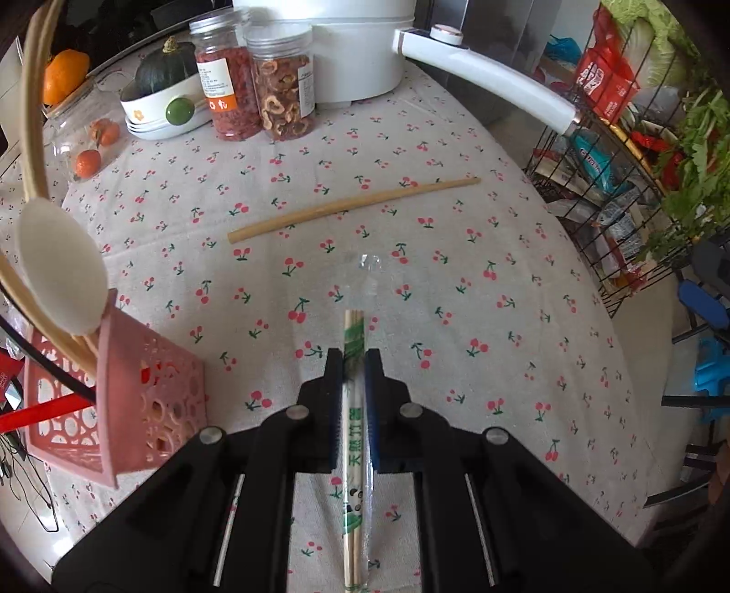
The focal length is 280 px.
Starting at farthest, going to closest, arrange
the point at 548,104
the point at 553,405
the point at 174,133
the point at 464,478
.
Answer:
the point at 174,133
the point at 548,104
the point at 553,405
the point at 464,478

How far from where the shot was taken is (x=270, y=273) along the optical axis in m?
0.195

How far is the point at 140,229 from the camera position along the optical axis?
0.203 m

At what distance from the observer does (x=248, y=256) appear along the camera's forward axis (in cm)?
19.9

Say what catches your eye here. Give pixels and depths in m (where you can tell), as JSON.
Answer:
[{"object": "wrapped chopsticks", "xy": [355, 438], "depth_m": 0.105}, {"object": "pink basket", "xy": [137, 402], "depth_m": 0.084}, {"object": "pale spoon", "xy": [59, 268]}, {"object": "single wooden stick", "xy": [351, 205], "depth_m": 0.222}, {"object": "cherry-print tablecloth", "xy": [456, 282], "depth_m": 0.199}]

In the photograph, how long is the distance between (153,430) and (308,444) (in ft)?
0.266

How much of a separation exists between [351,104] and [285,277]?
0.794 ft

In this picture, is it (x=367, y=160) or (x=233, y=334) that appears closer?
(x=233, y=334)

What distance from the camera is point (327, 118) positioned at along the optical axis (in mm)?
275

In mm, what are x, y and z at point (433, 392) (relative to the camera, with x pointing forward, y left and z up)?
(165, -51, -67)

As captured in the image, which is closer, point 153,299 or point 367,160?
point 153,299

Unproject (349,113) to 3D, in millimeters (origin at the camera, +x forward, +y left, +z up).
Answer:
(282, 4, 202)

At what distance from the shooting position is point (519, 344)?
0.180 metres

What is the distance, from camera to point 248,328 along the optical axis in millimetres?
177

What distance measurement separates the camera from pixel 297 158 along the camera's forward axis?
0.799ft

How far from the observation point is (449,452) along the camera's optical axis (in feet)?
0.192

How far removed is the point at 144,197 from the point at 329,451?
29.0 cm

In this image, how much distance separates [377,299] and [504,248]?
0.124m
